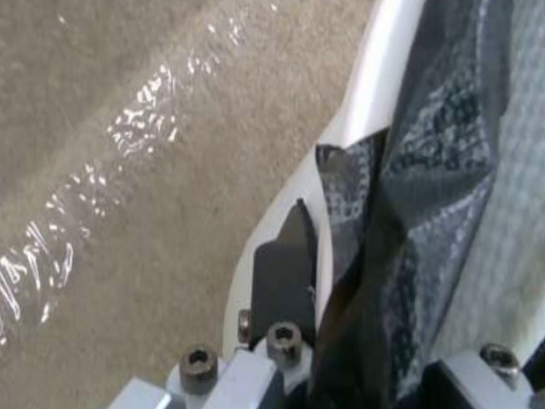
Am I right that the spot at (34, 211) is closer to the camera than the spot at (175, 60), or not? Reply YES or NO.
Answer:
YES
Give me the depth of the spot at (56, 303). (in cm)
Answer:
roughly 33.7 centimetres
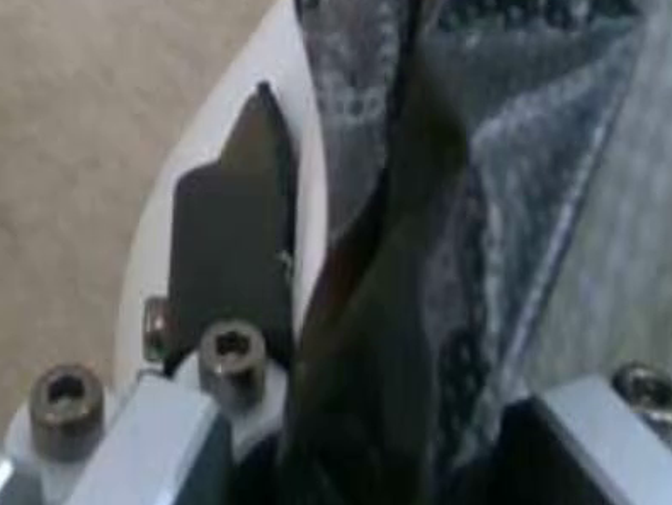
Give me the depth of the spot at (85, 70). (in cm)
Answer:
roughly 46.5 centimetres
